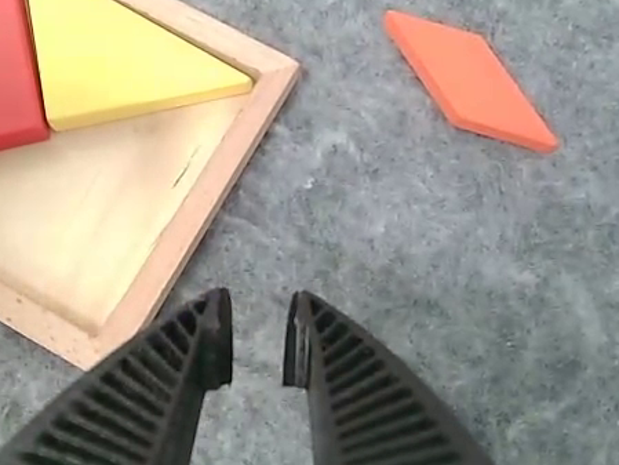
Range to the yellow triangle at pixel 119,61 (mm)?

The camera is 207 millimetres from the yellow triangle at pixel 119,61.

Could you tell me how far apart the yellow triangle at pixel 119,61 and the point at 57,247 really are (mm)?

Looks like 66 millimetres.

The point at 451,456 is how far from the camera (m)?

Looks like 0.089 metres.

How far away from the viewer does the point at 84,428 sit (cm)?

9.0 centimetres or so.

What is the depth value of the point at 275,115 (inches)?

Close to 8.6 inches.

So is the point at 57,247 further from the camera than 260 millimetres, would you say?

nope

